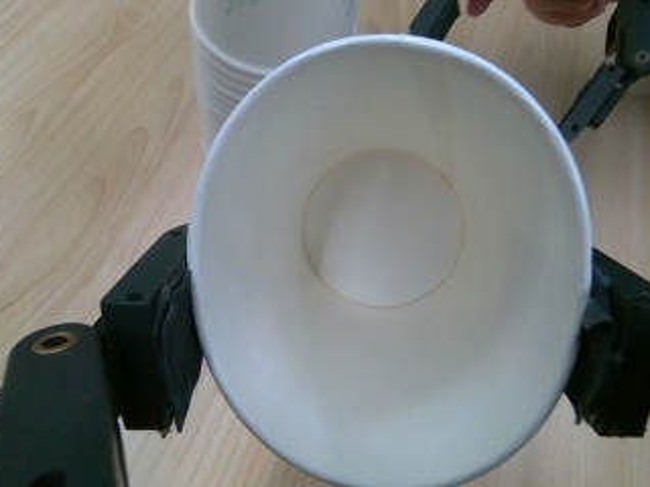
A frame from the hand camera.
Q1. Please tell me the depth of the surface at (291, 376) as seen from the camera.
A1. about 9.1 cm

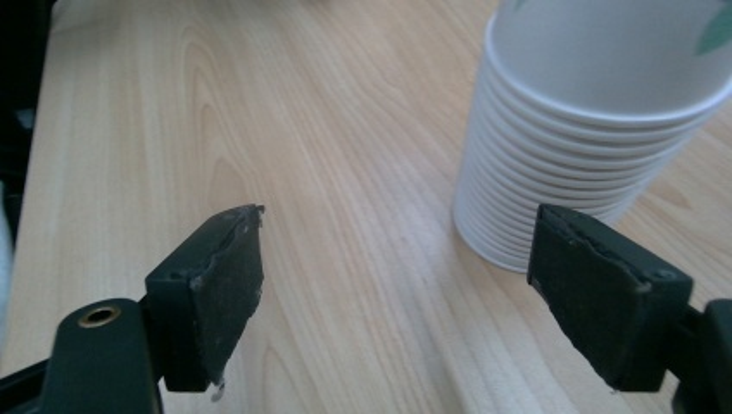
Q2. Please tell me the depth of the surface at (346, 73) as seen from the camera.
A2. about 28.0 cm

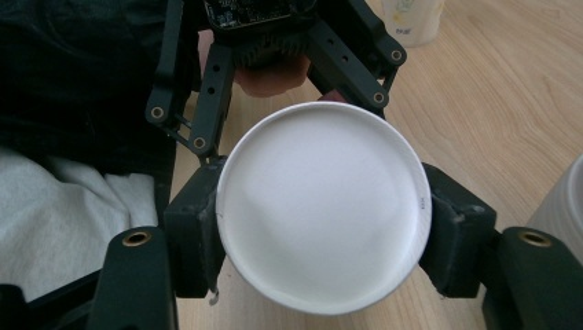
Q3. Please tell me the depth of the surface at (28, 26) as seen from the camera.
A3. about 22.1 cm

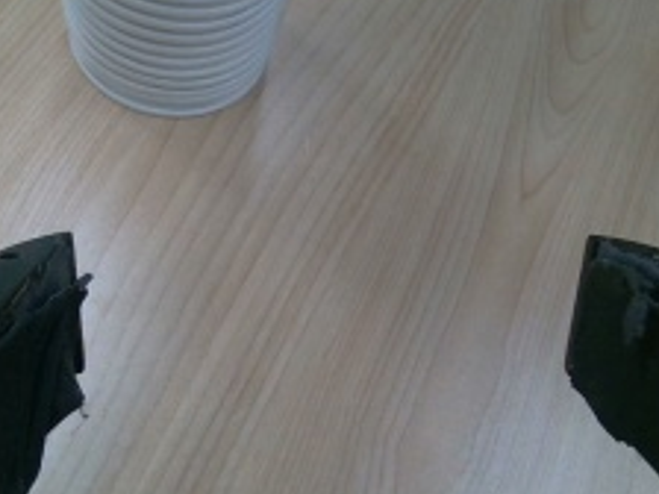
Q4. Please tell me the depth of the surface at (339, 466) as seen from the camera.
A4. about 18.6 cm

